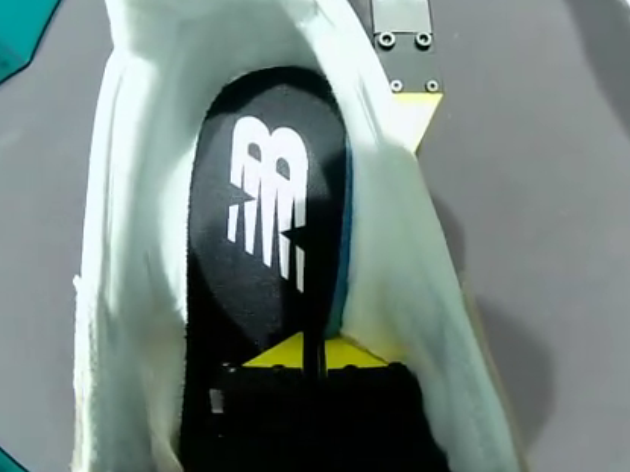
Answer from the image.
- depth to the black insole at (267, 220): 0.108 m.
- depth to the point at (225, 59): 0.097 m.
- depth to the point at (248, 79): 0.109 m.
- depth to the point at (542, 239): 0.135 m.
